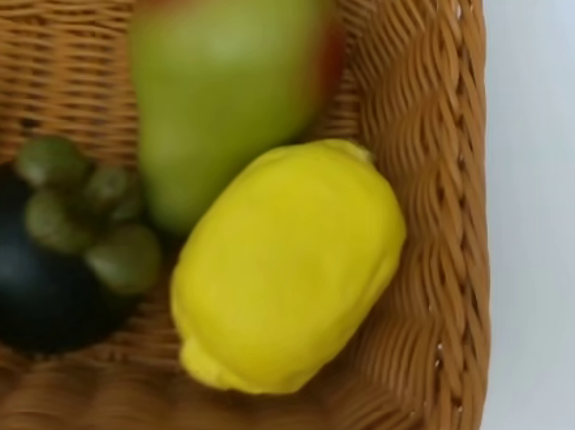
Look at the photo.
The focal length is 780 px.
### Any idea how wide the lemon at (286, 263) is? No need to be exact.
0.06 m or so.

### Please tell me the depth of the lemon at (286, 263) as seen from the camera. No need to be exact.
Estimated at 0.23 m.

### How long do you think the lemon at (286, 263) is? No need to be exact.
0.09 m, roughly.

